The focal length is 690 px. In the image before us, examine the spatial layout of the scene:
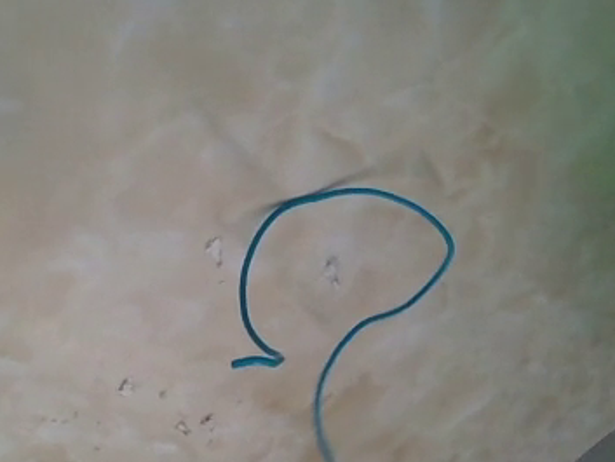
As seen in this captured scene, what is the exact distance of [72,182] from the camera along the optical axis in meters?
0.155

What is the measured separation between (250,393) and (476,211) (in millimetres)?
107

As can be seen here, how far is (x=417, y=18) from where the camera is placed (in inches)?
7.53

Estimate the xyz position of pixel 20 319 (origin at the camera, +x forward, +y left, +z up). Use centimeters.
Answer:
(16.8, 7.4, -2.3)

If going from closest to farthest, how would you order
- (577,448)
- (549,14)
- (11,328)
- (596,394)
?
(11,328)
(549,14)
(596,394)
(577,448)

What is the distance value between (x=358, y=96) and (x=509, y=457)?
0.362 m

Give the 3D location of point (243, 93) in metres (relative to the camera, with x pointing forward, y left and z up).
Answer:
(0.171, 0.016, 0.034)

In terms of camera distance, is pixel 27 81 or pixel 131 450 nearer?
pixel 27 81

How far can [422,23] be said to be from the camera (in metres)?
0.193

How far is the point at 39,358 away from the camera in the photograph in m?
0.180

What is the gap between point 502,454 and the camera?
462 millimetres

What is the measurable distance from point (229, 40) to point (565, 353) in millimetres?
319

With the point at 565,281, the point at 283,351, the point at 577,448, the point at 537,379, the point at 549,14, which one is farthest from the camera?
the point at 577,448

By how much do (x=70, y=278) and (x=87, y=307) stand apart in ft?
0.042

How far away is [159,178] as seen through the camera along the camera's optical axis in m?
0.170

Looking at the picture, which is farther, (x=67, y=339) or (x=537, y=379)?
(x=537, y=379)

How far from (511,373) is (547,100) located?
7.22 inches

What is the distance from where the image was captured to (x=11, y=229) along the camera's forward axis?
152 millimetres

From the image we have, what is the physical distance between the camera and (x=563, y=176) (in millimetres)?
287

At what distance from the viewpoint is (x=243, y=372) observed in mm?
239

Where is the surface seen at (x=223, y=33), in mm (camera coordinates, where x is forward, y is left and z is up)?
(158, 19, 45)

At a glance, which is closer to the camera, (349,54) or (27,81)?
(27,81)

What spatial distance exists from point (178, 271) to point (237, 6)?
0.244 ft
